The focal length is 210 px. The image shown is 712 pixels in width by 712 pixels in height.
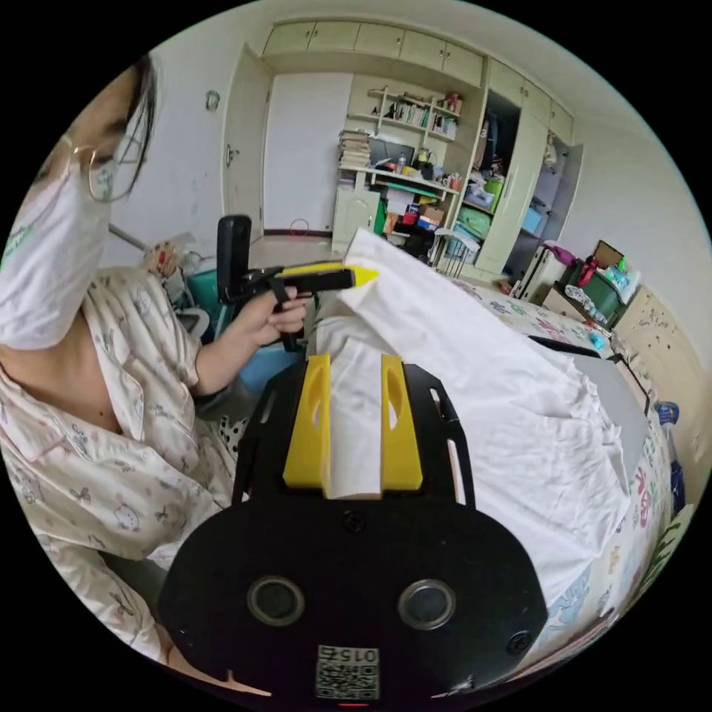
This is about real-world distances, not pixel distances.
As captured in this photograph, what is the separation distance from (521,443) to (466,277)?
3.060m

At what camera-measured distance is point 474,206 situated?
202.7cm

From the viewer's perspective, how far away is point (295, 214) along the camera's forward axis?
268.0cm

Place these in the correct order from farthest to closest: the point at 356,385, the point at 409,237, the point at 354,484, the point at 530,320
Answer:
the point at 409,237 → the point at 530,320 → the point at 356,385 → the point at 354,484

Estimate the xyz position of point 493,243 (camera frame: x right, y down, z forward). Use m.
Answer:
(1.898, -1.626, 2.284)

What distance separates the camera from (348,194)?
2013mm

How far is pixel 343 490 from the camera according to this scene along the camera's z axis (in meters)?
0.228

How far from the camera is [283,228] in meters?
2.830

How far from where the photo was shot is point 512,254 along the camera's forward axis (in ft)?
8.292

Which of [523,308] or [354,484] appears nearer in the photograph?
[354,484]

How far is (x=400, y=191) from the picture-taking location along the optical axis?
220.3 cm

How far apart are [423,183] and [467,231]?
87.4cm

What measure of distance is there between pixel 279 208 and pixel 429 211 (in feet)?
7.101

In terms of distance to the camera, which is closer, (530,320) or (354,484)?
(354,484)

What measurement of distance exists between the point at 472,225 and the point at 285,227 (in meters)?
2.755

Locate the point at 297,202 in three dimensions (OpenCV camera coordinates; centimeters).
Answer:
(-87.0, -234.5, 254.0)

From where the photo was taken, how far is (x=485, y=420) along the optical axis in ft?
1.012

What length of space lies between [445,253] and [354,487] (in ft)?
10.050

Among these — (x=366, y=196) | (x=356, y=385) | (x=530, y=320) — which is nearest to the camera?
(x=356, y=385)

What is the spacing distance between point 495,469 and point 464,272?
10.142 feet

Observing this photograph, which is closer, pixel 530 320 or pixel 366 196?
pixel 530 320

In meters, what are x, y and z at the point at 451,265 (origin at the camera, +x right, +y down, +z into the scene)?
(1.298, -1.315, 2.544)

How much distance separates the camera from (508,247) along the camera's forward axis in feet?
7.515
